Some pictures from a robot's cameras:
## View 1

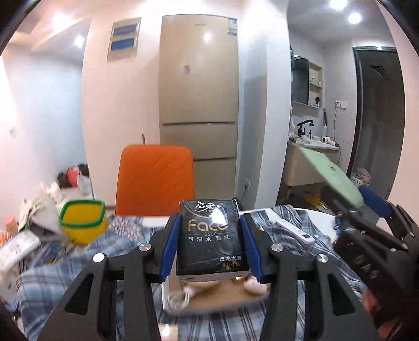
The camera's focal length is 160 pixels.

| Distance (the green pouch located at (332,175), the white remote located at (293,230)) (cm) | 31.6 |
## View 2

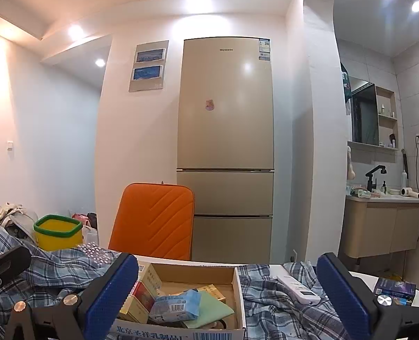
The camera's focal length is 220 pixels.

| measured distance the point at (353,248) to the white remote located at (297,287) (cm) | 117.0 |
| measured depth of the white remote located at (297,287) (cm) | 31.7 |
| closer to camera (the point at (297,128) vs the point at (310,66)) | point at (310,66) |
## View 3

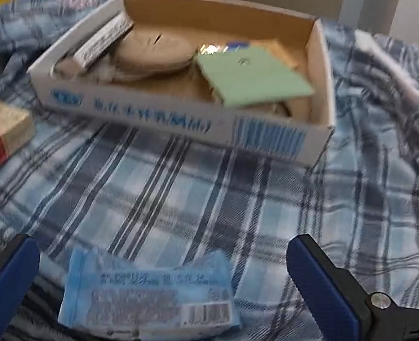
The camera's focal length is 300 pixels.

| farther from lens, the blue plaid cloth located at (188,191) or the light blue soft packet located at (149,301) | blue plaid cloth |
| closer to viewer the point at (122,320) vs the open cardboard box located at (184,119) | point at (122,320) |
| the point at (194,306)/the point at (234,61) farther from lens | point at (234,61) |
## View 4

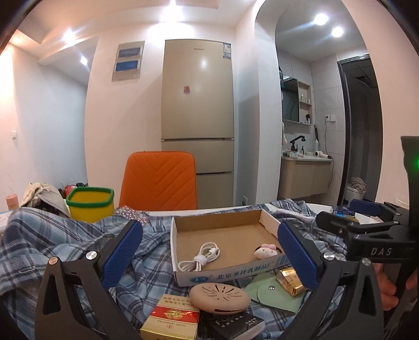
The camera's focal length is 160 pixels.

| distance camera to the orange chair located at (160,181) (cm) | 68.1 |
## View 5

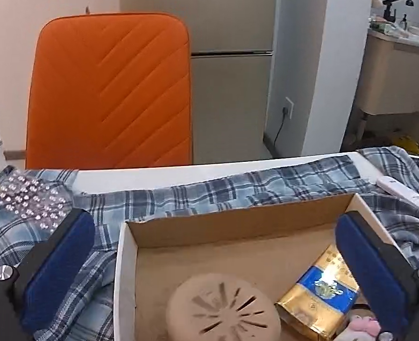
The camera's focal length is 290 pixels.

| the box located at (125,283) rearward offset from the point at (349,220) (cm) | 11.0 |
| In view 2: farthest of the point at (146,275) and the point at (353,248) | point at (353,248) |
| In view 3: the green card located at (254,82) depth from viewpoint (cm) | 21.1 |
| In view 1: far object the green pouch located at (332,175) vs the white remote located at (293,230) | white remote |
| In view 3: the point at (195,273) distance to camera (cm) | 12.9 |
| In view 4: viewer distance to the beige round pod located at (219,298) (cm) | 15.3 |
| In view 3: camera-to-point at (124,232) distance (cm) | 17.4 |
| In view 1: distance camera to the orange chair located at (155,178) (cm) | 63.8 |
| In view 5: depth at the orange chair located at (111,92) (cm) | 50.4 |
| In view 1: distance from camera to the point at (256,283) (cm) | 24.6 |
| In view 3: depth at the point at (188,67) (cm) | 27.7 |
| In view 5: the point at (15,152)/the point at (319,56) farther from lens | point at (15,152) |
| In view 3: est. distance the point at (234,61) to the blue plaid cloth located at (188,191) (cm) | 11.8 |
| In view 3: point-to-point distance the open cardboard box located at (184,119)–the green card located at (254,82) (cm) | 5.9 |
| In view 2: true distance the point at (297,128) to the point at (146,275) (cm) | 147.1 |
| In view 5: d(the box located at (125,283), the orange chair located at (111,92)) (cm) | 39.4 |
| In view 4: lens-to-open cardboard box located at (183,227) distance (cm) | 38.0 |
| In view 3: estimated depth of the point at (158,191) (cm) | 19.5 |
